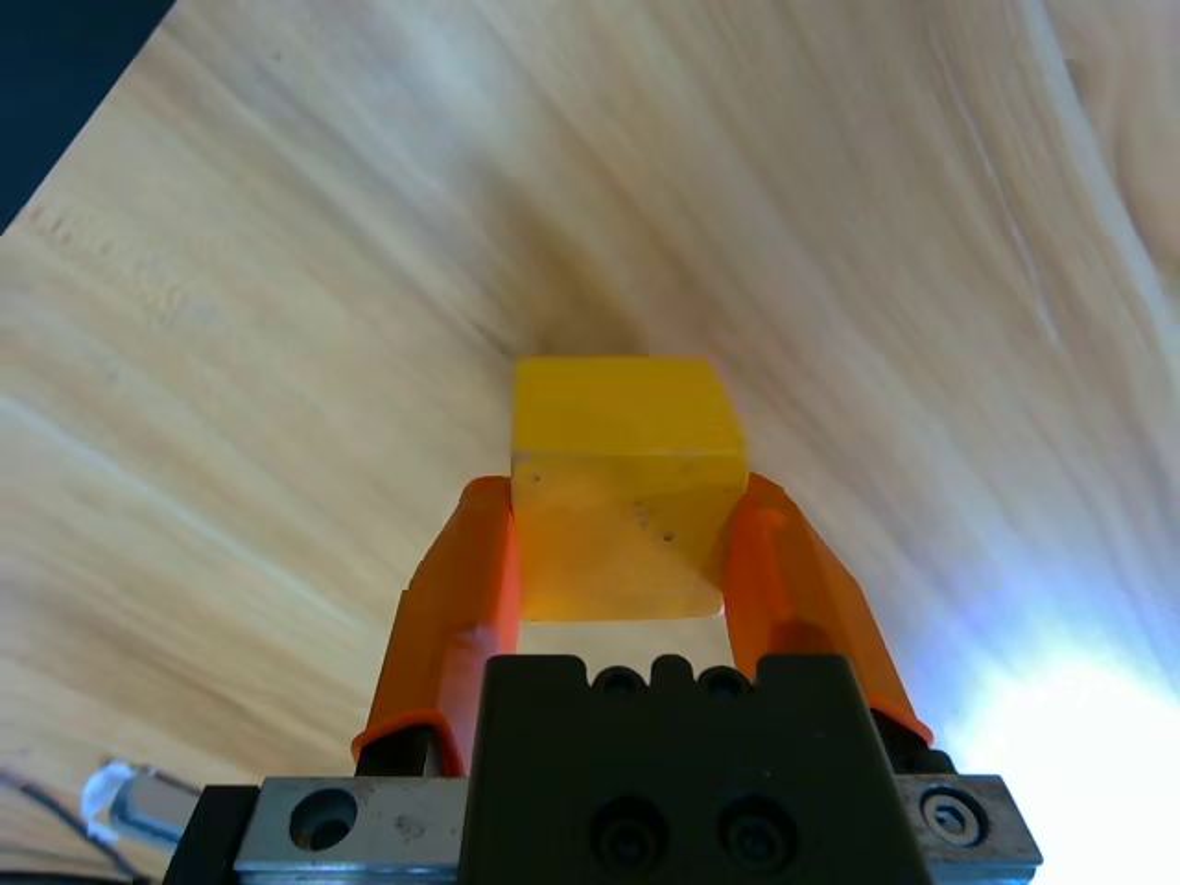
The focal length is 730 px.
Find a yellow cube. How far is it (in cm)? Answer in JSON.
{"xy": [629, 450], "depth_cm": 12.3}
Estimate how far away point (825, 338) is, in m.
0.165
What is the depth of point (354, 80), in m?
0.132
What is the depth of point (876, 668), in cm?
9.5
